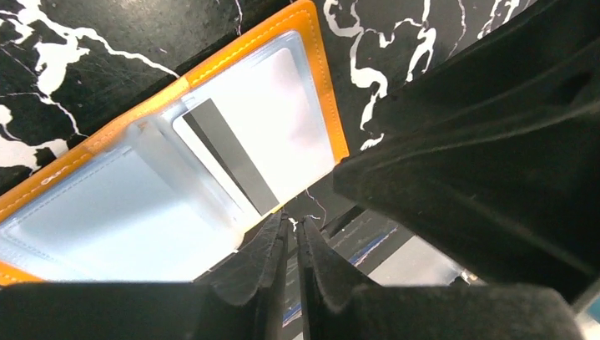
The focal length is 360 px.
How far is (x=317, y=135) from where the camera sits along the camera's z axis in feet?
0.619

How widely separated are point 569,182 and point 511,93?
2.7cm

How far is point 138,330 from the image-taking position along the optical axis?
30 mm

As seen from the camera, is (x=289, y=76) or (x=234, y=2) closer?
(x=234, y=2)

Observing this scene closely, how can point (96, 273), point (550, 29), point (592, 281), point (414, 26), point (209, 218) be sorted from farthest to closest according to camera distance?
point (414, 26)
point (209, 218)
point (96, 273)
point (550, 29)
point (592, 281)

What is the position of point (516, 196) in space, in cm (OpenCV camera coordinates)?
(6.0, 0.7, 9.9)

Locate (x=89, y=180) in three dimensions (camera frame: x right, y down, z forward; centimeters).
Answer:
(-7.4, 0.4, 12.6)

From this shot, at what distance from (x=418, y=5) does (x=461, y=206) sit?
127mm

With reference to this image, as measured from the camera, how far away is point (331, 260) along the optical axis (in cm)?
9.2

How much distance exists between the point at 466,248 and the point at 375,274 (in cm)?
30.5

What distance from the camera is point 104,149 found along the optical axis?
0.126 m

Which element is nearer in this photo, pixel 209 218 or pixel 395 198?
pixel 395 198

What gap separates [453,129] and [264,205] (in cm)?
12.0

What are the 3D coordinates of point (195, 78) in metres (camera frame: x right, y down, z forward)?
(-0.039, -0.034, 0.133)

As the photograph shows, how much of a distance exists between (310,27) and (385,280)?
363 mm

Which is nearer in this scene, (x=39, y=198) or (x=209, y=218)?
(x=39, y=198)

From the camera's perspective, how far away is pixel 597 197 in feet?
0.286

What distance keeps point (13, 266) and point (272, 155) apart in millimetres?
112

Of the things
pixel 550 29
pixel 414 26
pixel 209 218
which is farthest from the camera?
pixel 414 26

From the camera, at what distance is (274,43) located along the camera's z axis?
0.142 metres

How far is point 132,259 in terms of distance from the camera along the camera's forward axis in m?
0.160

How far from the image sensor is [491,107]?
0.091 m

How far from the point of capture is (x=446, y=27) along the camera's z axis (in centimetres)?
21.5
